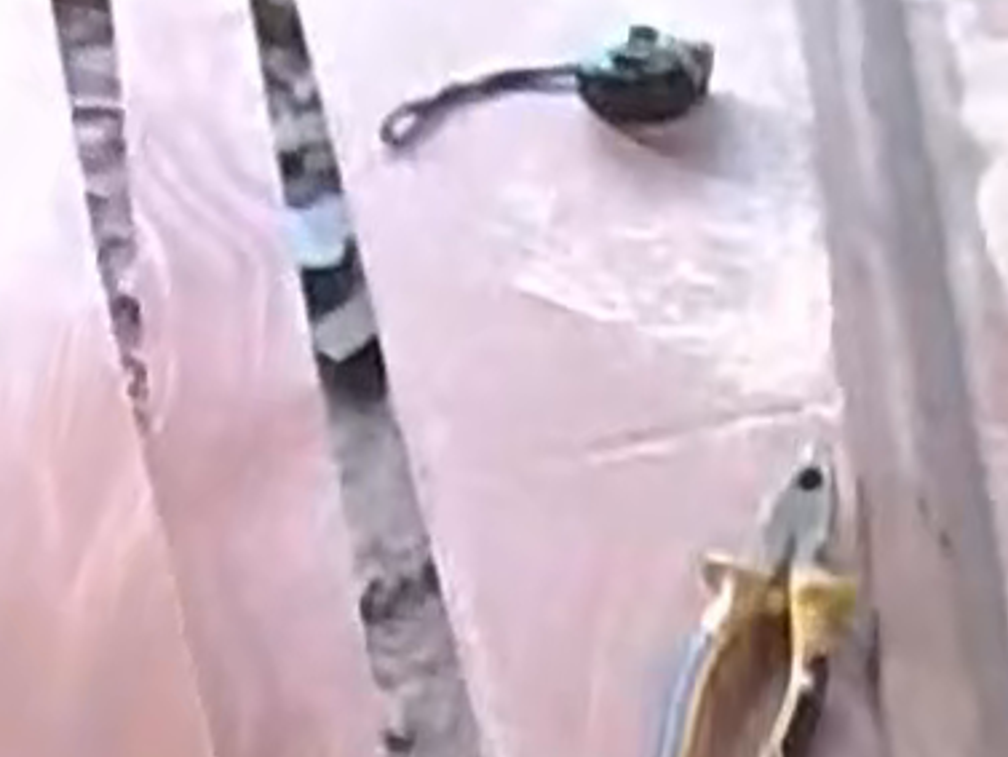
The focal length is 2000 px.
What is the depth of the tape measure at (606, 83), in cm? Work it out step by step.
Endpoints: (383, 116), (711, 88)
Actual span ≈ 18.0 cm
Span in pixels = sqrt((711 - 383)^2 + (116 - 88)^2) = 329 px
Depth = focal length * actual span / span in pixels = 2000 * 18.0 / 329 = 109.4 cm
